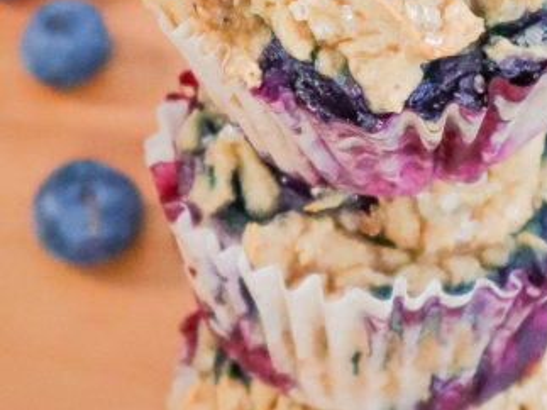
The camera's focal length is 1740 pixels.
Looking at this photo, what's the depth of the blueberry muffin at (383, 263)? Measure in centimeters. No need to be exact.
22
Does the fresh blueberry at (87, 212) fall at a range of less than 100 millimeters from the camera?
no
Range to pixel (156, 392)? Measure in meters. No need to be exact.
0.29
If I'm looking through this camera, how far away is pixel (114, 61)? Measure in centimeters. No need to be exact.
33
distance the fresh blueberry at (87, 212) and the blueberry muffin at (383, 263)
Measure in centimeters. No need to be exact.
10
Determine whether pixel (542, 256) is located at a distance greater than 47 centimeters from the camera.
no
